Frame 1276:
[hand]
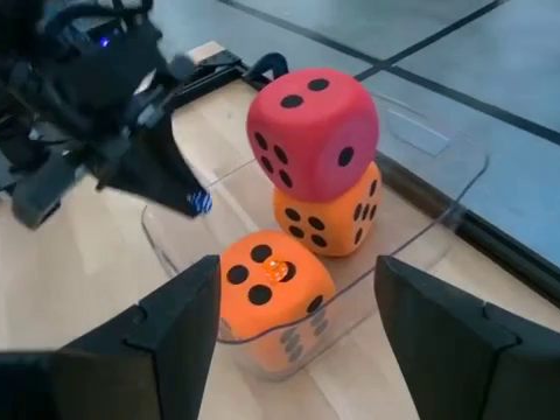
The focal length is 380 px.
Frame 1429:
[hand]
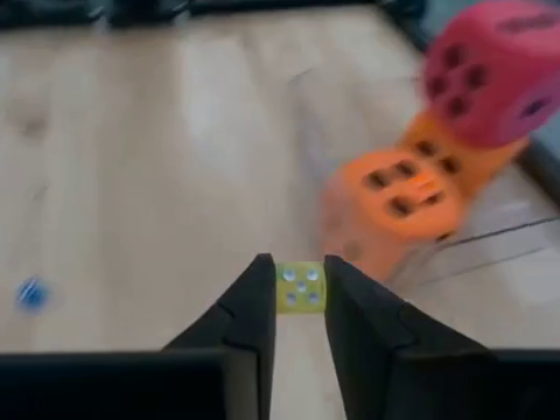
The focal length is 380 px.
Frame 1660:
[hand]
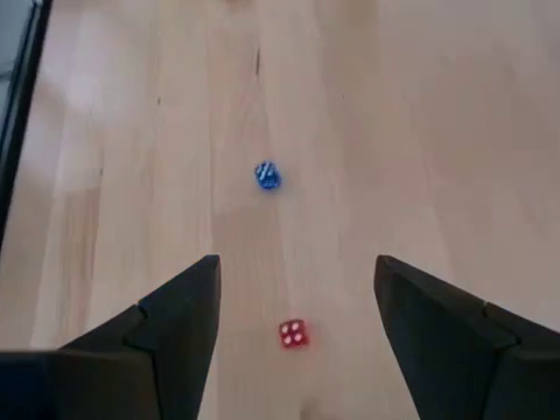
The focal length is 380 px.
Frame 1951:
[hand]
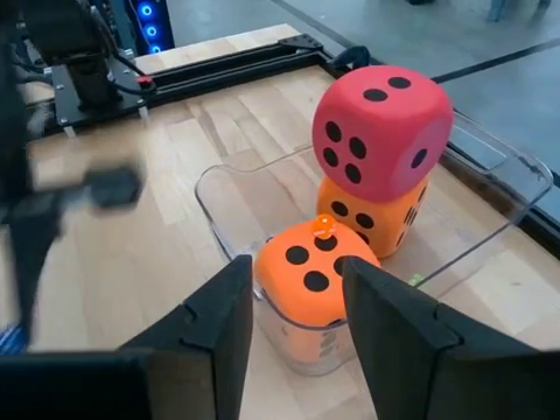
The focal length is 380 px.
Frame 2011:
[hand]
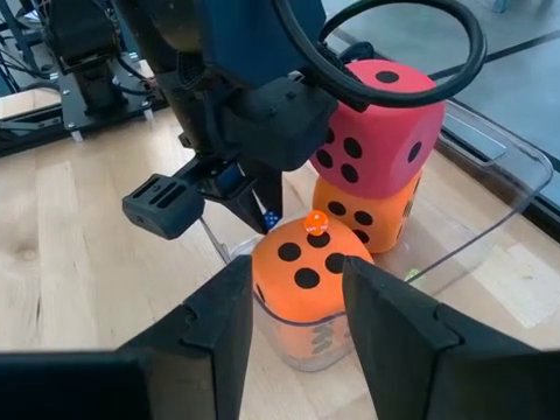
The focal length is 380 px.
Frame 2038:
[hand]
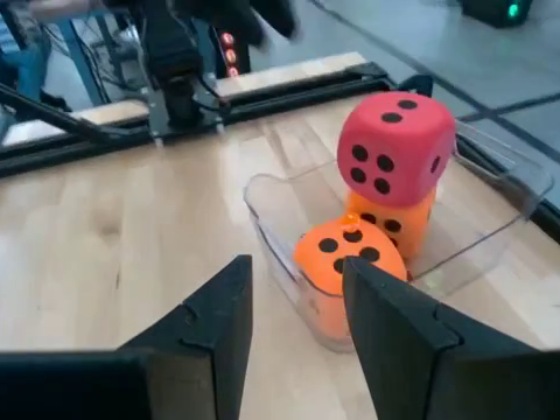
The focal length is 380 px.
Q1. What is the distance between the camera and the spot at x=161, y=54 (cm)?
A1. 55.9 cm

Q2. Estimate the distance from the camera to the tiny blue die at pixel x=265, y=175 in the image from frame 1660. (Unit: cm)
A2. 25.4 cm

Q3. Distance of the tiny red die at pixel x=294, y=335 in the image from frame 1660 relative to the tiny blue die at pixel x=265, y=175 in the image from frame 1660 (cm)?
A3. 10.3 cm

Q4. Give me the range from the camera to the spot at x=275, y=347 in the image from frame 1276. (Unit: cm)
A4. 26.7 cm

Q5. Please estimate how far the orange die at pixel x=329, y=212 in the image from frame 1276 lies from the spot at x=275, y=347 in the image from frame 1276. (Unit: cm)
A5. 11.7 cm

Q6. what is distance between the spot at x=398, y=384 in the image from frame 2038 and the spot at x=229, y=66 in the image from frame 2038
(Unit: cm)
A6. 249.5 cm

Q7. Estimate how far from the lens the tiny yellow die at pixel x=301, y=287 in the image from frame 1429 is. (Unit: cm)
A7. 10.4 cm

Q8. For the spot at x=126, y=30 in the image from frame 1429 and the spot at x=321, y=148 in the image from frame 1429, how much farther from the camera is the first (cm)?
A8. 9.4 cm

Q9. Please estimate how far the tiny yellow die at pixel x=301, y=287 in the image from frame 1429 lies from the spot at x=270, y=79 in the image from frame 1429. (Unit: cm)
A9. 40.7 cm

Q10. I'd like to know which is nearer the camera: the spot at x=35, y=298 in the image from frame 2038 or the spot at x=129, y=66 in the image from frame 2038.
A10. the spot at x=35, y=298 in the image from frame 2038

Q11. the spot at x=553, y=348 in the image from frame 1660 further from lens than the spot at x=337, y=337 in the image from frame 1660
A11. no

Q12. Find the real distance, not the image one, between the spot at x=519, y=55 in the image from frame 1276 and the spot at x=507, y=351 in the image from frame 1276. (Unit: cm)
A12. 250.8 cm

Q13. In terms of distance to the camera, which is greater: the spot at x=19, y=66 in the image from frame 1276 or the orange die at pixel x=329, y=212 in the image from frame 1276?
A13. the orange die at pixel x=329, y=212 in the image from frame 1276

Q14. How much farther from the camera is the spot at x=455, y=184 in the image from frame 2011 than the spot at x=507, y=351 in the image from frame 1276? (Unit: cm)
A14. 38.2 cm

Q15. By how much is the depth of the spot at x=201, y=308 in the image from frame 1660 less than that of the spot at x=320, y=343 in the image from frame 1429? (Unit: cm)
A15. 20.1 cm

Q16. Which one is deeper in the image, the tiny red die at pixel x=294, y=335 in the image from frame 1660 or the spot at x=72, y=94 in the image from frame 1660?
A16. the spot at x=72, y=94 in the image from frame 1660

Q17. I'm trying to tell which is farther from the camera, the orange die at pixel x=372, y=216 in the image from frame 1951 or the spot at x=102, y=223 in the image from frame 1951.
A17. the spot at x=102, y=223 in the image from frame 1951

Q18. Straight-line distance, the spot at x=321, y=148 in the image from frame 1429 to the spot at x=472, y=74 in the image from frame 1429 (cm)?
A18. 16.9 cm

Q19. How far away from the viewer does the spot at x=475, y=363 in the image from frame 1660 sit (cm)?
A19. 6.6 cm

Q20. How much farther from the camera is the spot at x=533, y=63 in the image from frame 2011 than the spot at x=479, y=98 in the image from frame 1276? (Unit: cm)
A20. 45.3 cm

